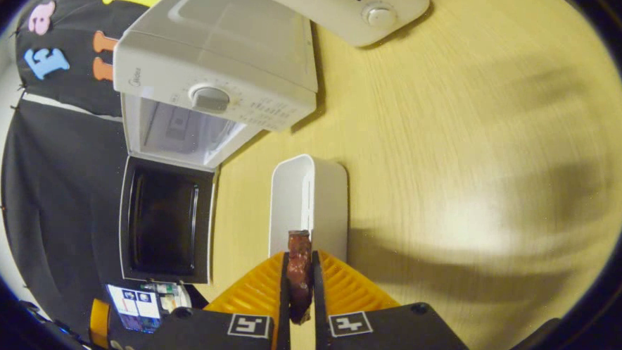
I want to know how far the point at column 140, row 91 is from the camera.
0.172 metres
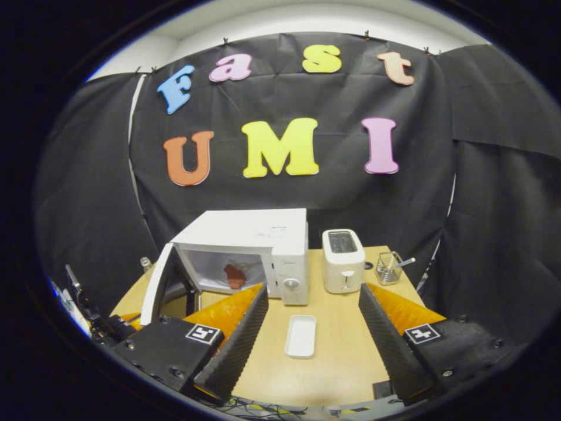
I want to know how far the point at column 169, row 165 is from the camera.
0.889 metres
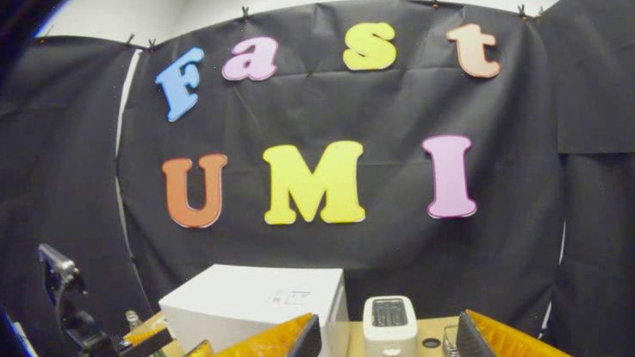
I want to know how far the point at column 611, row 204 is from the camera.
0.458 metres
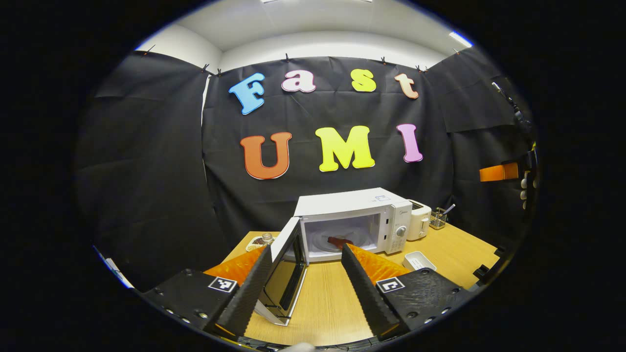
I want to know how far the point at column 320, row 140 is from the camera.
0.862 metres
